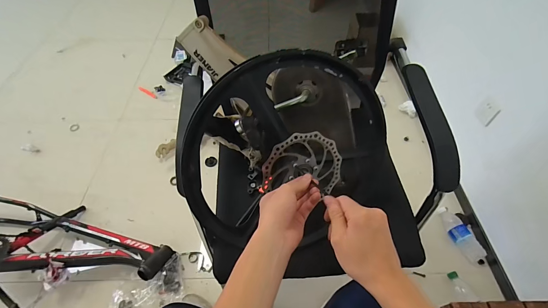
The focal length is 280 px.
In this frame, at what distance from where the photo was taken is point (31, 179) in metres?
1.313

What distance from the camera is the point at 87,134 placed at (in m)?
1.549

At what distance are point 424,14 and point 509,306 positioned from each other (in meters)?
1.273

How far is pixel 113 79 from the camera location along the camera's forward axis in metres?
1.733

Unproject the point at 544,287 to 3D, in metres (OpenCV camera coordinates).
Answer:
(0.801, 0.394, 0.822)

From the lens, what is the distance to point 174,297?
3.136ft

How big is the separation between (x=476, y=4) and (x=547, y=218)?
2.618 ft

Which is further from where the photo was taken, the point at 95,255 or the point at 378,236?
the point at 95,255

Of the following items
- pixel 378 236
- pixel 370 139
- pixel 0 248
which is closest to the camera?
pixel 378 236

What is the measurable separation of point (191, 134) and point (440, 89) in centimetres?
123.4

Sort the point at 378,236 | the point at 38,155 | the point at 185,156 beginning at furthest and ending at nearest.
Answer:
the point at 38,155, the point at 185,156, the point at 378,236

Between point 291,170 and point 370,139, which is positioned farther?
point 370,139

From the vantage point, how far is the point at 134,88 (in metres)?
1.685

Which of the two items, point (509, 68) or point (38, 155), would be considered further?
point (38, 155)

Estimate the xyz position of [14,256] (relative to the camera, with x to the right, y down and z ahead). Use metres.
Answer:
(-0.864, 0.341, 0.925)

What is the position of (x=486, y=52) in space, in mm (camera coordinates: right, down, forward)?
(794, -381, 1039)

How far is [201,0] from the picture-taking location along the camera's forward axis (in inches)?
24.04

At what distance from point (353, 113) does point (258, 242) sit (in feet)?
1.133

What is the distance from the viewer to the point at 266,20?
214.5cm

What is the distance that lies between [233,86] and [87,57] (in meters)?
1.935

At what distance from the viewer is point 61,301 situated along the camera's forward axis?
949 mm

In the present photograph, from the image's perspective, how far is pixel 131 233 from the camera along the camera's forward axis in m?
1.103

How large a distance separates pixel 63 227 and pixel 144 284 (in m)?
0.427
